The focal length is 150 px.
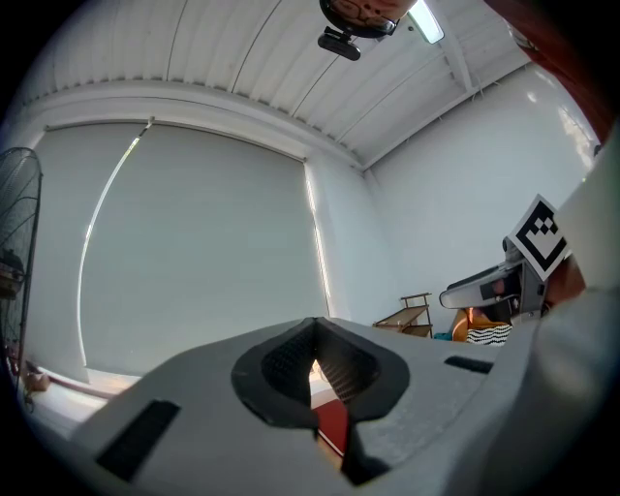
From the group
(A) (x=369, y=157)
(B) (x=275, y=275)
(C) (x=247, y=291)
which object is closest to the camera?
(C) (x=247, y=291)

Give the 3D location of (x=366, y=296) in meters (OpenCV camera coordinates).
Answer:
(0.496, 0.447, 1.192)

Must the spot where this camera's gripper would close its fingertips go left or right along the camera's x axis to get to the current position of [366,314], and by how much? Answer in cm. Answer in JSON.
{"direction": "right", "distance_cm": 47.1}

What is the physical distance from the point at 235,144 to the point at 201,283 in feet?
4.170

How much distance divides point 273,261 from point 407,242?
1.569 meters

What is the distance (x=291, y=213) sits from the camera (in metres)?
1.265

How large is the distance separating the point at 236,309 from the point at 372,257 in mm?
1301

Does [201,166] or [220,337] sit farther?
[201,166]

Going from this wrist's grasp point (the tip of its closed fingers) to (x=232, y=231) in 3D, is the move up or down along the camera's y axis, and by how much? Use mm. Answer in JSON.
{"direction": "up", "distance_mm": 154}

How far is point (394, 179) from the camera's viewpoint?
1.758m

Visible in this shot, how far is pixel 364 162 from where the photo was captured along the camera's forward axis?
77.91 inches

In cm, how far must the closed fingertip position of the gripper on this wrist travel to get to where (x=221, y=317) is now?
86.4

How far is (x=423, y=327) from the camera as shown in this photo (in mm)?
1182

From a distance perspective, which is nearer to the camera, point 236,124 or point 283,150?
point 236,124

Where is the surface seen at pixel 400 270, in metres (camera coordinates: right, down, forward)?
(1.121, 0.308, 1.627)

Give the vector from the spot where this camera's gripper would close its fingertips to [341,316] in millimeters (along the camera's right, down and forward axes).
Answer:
(241, 503, 965)

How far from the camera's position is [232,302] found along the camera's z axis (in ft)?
2.544

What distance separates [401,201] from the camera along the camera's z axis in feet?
5.521

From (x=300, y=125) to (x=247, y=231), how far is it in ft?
4.516

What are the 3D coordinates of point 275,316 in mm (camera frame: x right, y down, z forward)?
(-225, 464, 894)

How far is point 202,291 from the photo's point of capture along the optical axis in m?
0.698

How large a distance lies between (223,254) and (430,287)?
199.9cm

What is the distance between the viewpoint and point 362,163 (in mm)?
2005

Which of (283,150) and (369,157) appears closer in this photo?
(283,150)

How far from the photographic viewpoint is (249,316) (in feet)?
2.632

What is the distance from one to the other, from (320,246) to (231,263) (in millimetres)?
766

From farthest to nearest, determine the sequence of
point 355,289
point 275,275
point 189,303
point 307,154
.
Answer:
point 307,154
point 355,289
point 275,275
point 189,303
